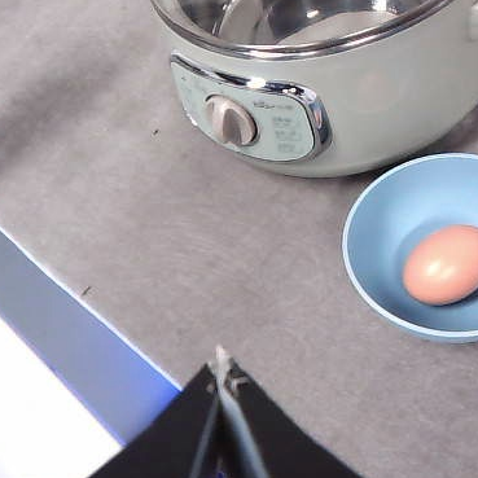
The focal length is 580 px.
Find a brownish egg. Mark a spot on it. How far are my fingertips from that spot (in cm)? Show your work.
Where the fingertips would meet: at (222, 376), depth ≈ 13.4 cm
Brownish egg: at (450, 263), depth ≈ 35.0 cm
Ahead = object depth − fingertip depth = 35.0 − 13.4 = 21.6 cm
Right of the fingertips ≈ 13.6 cm
Down from the fingertips ≈ -2.6 cm
Total distance = √(ahead² + right² + down²) = √(21.6² + 13.6² + (-2.6)²) = 25.7 cm
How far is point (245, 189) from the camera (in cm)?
46.1
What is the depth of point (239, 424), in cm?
10.0
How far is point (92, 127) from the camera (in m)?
0.542
